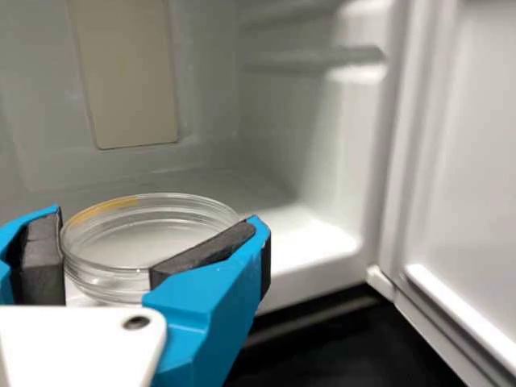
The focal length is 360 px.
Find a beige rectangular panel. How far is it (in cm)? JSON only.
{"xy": [130, 72], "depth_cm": 45.6}
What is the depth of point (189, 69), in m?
0.488
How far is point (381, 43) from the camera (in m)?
0.259
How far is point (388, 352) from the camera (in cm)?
29.5
